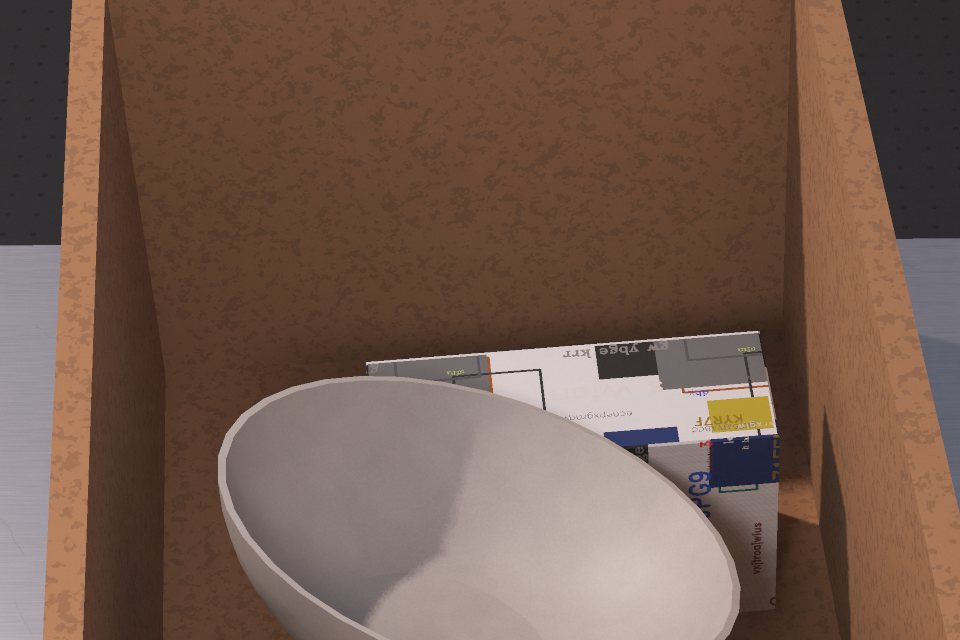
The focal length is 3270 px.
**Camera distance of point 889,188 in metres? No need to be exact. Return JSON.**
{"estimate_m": 2.4}

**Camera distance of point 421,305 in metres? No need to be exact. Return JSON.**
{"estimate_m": 1.4}

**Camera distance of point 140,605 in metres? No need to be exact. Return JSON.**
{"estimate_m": 1.3}

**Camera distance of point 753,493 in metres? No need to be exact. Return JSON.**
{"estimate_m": 1.3}

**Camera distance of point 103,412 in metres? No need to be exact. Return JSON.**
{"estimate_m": 1.2}

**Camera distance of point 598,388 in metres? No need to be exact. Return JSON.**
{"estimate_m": 1.3}

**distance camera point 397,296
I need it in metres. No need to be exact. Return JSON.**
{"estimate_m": 1.4}

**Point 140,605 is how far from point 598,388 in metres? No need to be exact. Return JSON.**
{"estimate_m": 0.2}

